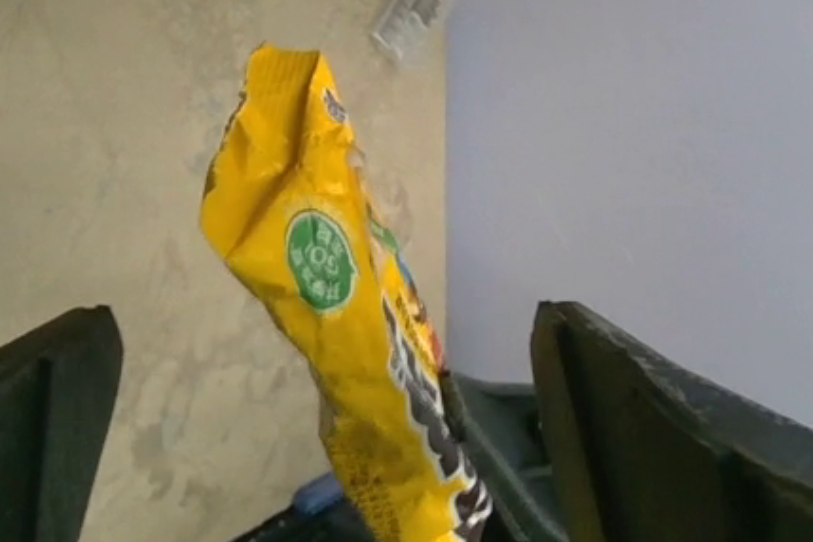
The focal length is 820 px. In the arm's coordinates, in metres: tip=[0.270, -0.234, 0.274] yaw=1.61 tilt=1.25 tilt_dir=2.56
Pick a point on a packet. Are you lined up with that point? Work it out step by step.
Packet: pixel (300, 237)
Going straight down, the gripper lands at: (327, 321)
Error right in the picture ≈ -0.020 m
Error up in the picture ≈ 0.015 m
Picture right, in the arm's axes = (cos(yaw), sin(yaw)) = (cos(1.61), sin(1.61)) = (-0.039, 0.999)
Picture up, in the arm's axes = (-sin(yaw), cos(yaw)) = (-0.999, -0.039)
Move = error right * picture right + error up * picture up = -0.020 * (-0.039, 0.999) + 0.015 * (-0.999, -0.039) = (-0.014, -0.021) m
Goal = tip + move = (0.270, -0.234) + (-0.014, -0.021) = (0.256, -0.255) m
Distance to move = sqrt((-0.014)^2 + (-0.021)^2) = 0.025 m
Lined up (within 0.02 m)? 0.025 >= 0.02, so no
